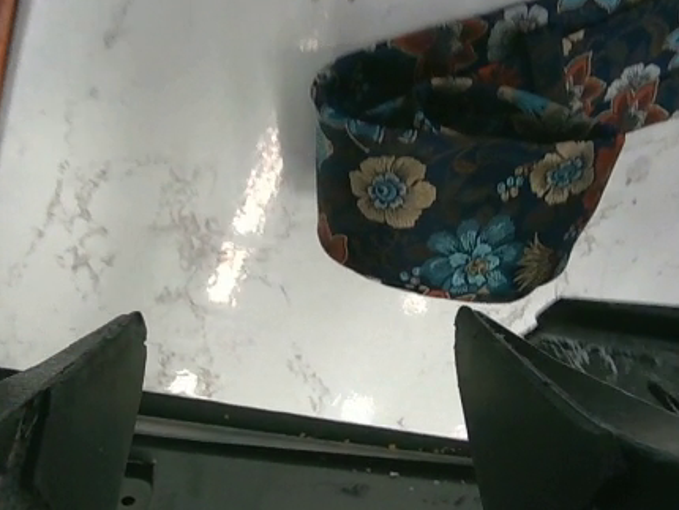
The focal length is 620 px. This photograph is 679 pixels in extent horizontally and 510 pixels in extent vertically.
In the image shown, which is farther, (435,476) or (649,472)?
(435,476)

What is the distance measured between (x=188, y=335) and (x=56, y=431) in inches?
6.78

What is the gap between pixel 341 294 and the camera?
27.7cm

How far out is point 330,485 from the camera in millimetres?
333

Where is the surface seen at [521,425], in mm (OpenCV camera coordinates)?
(31, 29, 106)

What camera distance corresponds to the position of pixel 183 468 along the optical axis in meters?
0.30

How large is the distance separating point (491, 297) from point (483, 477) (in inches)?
3.38

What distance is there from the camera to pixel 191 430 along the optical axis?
290mm

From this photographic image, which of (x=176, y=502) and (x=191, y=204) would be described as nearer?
(x=191, y=204)

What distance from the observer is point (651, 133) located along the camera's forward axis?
0.28 meters

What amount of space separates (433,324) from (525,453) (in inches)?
7.79

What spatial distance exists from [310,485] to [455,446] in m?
0.09

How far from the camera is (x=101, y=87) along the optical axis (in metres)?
0.20

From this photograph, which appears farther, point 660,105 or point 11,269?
point 660,105

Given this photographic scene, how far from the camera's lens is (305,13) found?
214 mm

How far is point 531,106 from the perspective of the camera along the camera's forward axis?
0.22 m

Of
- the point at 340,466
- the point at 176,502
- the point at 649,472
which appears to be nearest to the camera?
the point at 649,472

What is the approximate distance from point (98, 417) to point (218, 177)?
136 mm

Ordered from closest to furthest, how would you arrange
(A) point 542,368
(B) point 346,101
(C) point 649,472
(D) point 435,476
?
(C) point 649,472 → (A) point 542,368 → (B) point 346,101 → (D) point 435,476

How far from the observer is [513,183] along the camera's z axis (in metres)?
0.19

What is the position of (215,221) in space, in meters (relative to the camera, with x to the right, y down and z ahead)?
(-0.049, -0.013, 0.242)

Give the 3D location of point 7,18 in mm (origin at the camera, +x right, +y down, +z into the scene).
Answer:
(-95, -68, 170)

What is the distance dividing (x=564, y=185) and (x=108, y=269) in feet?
0.55
